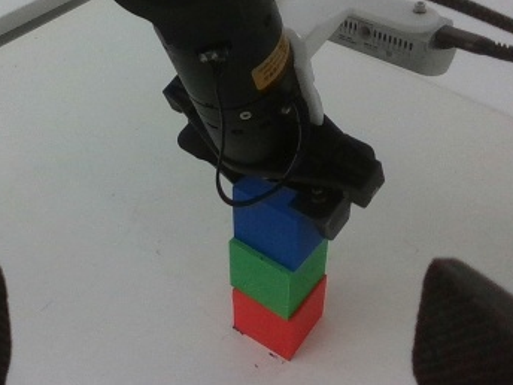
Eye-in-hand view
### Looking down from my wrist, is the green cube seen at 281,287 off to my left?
No

